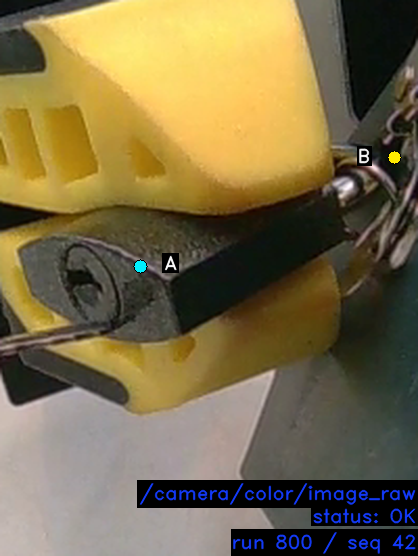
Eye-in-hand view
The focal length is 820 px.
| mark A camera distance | 8.8 cm |
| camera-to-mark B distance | 10.4 cm |
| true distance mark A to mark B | 3.6 cm |
